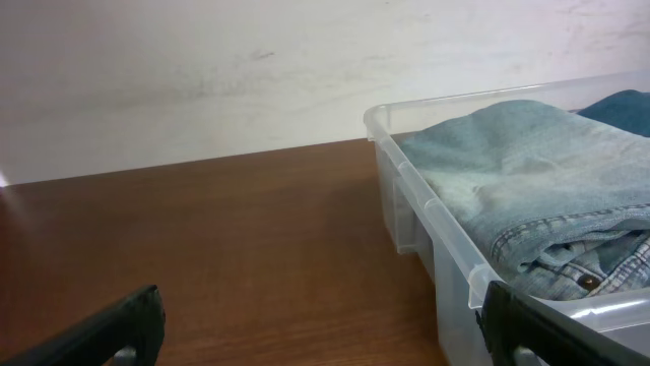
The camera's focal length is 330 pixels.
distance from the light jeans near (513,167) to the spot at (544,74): 445mm
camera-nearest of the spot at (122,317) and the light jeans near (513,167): the spot at (122,317)
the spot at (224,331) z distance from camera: 291mm
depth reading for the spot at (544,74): 613mm
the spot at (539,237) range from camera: 177mm
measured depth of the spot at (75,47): 520mm
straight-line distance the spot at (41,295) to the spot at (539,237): 468mm
